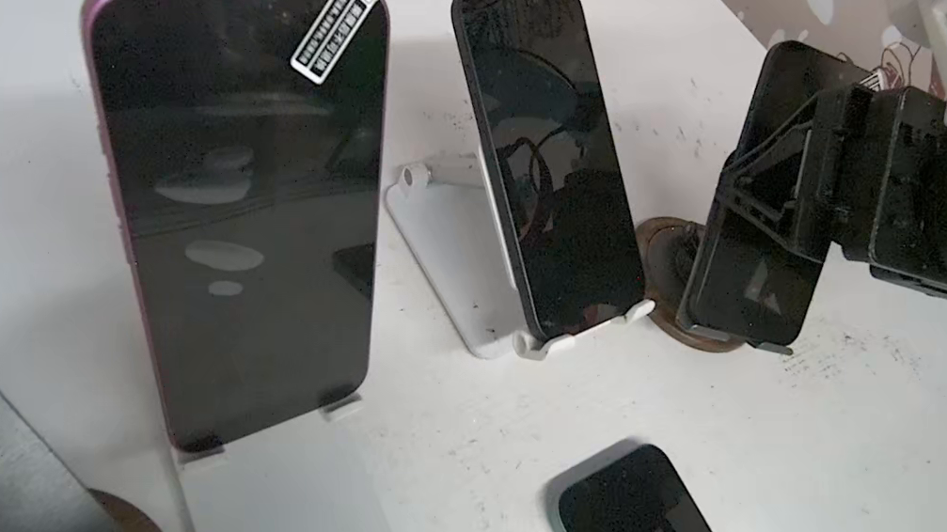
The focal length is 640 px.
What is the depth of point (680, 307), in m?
0.347
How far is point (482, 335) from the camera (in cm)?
32.5
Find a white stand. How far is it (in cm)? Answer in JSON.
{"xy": [438, 197], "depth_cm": 36.8}
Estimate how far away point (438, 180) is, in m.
0.361
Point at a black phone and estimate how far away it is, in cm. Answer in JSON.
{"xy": [519, 24], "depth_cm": 27.8}
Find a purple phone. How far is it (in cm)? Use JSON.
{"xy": [244, 150], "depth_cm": 16.5}
